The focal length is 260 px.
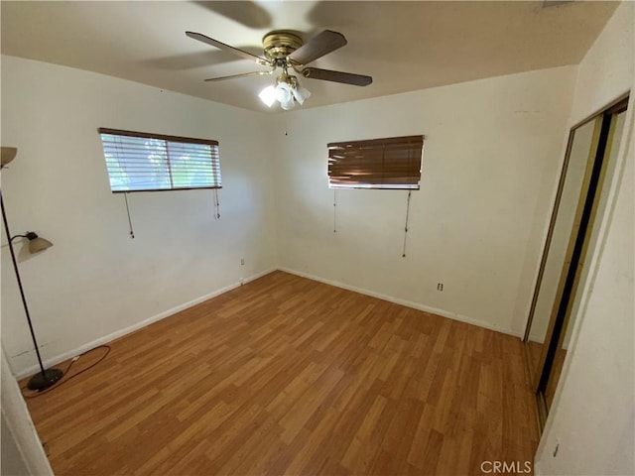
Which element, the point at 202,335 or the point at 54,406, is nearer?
the point at 54,406

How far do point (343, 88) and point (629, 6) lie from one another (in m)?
1.90

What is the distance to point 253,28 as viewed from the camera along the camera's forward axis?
61.3 inches

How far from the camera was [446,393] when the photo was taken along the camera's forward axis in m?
1.93

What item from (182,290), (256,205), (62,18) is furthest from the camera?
(256,205)

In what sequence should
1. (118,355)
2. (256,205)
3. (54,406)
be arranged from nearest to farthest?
(54,406) < (118,355) < (256,205)

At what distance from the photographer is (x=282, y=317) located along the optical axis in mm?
2963

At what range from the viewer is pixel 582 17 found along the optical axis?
1.40 meters

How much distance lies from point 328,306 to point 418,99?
2536 millimetres

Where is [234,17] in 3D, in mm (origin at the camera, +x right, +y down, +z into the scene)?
(-467, -1246, 1445)

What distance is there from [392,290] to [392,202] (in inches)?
43.7

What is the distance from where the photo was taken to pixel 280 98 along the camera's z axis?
1663 millimetres

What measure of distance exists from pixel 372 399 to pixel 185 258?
251 centimetres

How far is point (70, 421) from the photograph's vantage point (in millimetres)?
1728

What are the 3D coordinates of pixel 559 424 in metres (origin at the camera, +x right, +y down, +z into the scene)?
(1.17, 0.91, 1.24)

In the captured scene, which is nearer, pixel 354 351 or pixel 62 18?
pixel 62 18

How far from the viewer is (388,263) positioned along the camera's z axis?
127 inches

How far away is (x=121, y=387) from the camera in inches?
79.3

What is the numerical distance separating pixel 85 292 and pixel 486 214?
12.8 ft

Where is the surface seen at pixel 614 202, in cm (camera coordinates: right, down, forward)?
(122, -14, 105)

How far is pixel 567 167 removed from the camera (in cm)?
202

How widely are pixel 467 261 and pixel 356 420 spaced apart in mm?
1928

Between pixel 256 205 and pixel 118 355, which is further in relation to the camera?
pixel 256 205
